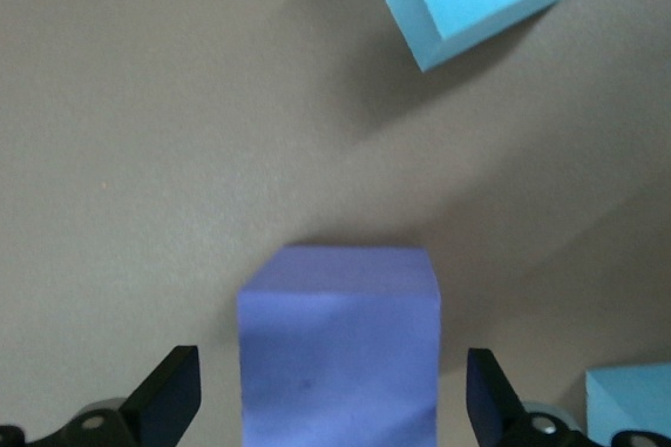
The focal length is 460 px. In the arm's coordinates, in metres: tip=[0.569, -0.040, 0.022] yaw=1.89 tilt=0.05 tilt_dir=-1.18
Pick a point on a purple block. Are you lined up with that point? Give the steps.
Purple block: at (338, 359)
Where the gripper would land: (333, 374)
Error right in the image ≈ 0.005 m
Error up in the image ≈ 0.019 m
Image right, in the arm's axes = (cos(yaw), sin(yaw)) = (cos(1.89), sin(1.89)) = (-0.314, 0.949)
Image up, in the arm's axes = (-sin(yaw), cos(yaw)) = (-0.949, -0.314)
Move = error right · image right + error up · image up = 0.005 · (-0.314, 0.949) + 0.019 · (-0.949, -0.314) = (-0.020, -0.001) m
Goal = tip + move = (0.569, -0.040) + (-0.020, -0.001) = (0.549, -0.041) m
Length of the move = √((-0.020)² + (-0.001)²) = 0.02002 m
Lined up (within 0.02 m)? 0.02002 ≥ 0.02, so no
